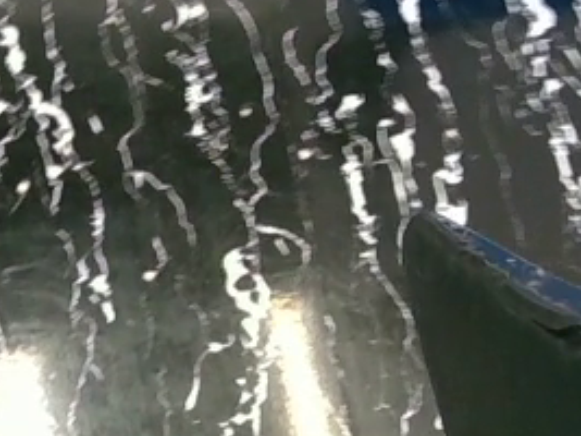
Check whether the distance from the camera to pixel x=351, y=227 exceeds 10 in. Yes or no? Yes
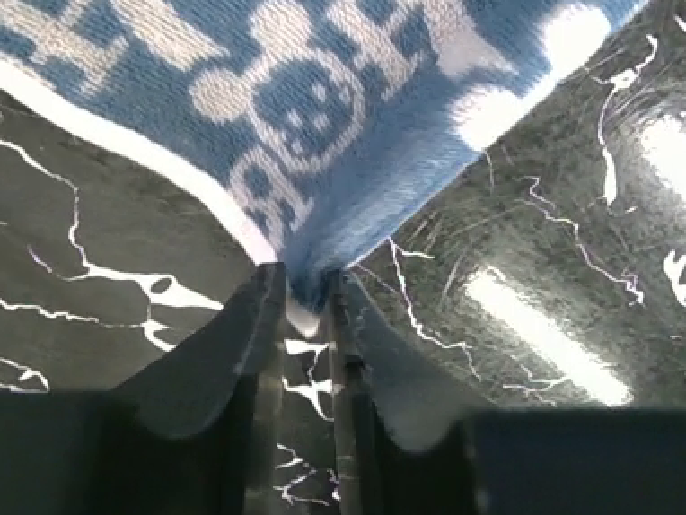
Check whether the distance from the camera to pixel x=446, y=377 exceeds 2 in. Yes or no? Yes
